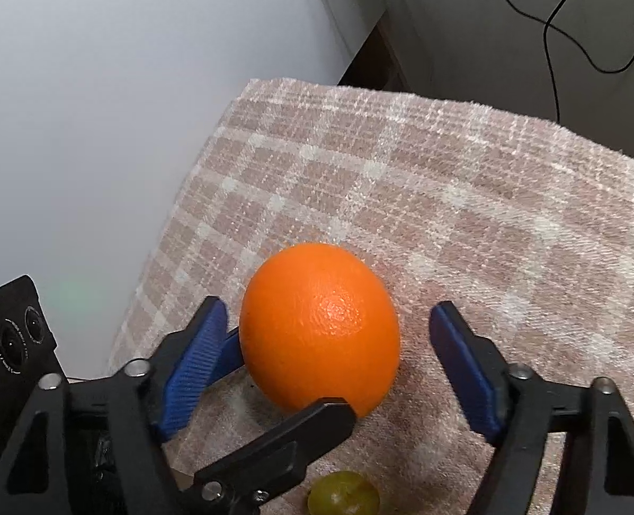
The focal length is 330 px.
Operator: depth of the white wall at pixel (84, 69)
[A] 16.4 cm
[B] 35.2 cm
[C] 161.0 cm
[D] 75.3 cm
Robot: [A]
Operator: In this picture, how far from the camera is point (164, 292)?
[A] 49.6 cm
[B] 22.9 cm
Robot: [B]
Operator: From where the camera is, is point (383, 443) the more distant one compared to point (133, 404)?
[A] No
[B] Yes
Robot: [B]
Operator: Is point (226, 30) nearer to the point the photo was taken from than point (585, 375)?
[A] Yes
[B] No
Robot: [B]
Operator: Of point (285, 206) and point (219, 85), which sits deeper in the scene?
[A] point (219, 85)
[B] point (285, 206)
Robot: [A]
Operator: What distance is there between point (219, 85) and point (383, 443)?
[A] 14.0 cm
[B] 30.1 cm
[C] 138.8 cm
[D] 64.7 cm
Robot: [B]
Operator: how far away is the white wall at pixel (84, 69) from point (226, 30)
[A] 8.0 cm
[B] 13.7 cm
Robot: [B]
